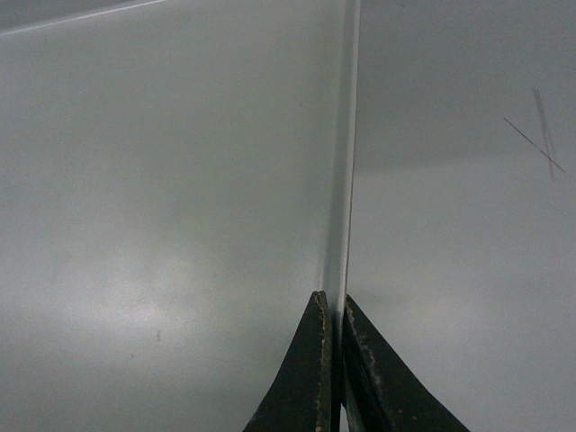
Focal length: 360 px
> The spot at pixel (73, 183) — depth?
Maybe 154 mm.
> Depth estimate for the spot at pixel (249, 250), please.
Its depth is about 120 mm.
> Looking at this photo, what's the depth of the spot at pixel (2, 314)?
Approximately 136 mm.
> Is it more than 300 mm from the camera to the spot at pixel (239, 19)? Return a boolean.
False
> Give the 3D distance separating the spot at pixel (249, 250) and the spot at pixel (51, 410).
Roughly 83 mm.
